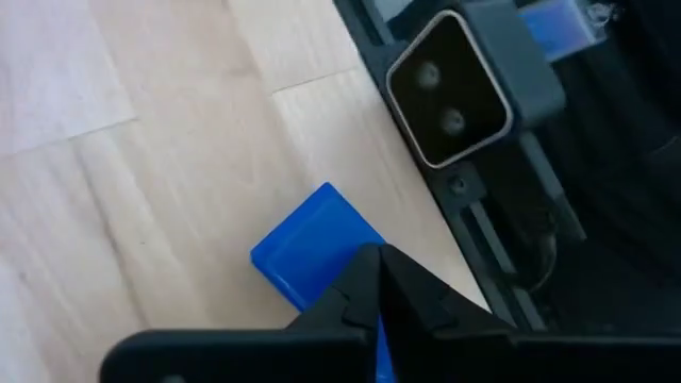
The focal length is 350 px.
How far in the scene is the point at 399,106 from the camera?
13.3 centimetres

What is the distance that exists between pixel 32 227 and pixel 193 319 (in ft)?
0.166

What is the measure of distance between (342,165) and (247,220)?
3.8 centimetres

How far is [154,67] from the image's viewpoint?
112 millimetres

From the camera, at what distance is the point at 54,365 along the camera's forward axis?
0.090 metres

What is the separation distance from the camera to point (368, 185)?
4.96 inches

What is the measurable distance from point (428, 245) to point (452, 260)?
0.011 meters

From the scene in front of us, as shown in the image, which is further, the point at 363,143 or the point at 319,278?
the point at 363,143

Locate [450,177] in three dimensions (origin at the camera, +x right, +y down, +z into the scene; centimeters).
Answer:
(4.2, -0.7, 13.5)

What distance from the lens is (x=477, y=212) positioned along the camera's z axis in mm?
135

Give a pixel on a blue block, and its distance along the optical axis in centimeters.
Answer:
(303, 250), 10.3 centimeters

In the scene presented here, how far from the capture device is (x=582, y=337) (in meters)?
0.035

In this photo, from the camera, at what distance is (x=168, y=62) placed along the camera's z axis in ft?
0.374

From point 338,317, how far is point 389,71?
0.333 feet

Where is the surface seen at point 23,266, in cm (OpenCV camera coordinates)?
(-8.6, 1.9, 9.2)

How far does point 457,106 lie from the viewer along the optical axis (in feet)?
0.376

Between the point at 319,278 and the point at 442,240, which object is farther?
the point at 442,240
